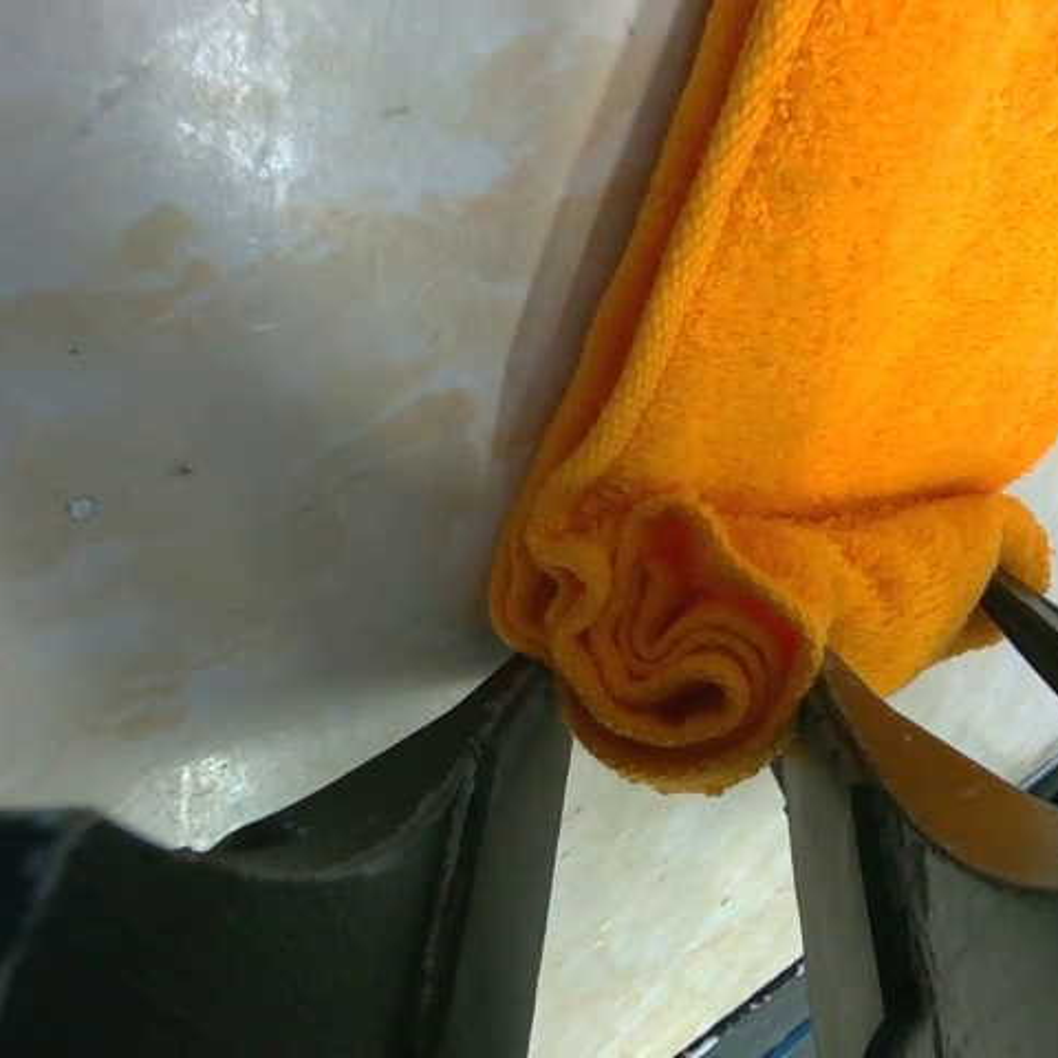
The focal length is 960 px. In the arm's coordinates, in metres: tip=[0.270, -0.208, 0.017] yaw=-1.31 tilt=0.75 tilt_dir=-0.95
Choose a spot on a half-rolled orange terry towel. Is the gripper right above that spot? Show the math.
Half-rolled orange terry towel: pixel (933, 153)
Spot straight below the gripper: (613, 610)
Gap right in the image ~ 0.049 m
Gap up in the image ~ 0.068 m
Image right, in the arm's axes = (cos(yaw), sin(yaw)) = (cos(-1.31), sin(-1.31)) = (0.258, -0.966)
Image up, in the arm's axes = (-sin(yaw), cos(yaw)) = (0.966, 0.258)
Move = gap right * image right + gap up * image up = 0.049 * (0.258, -0.966) + 0.068 * (0.966, 0.258) = (0.078, -0.030) m
New position = tip + move = (0.270, -0.208) + (0.078, -0.030) = (0.348, -0.238) m
Length of the move = sqrt(0.078**2 + (-0.030)**2) = 0.084 m
Lined up (within 0.02 m)? 0.084 >= 0.02, so no
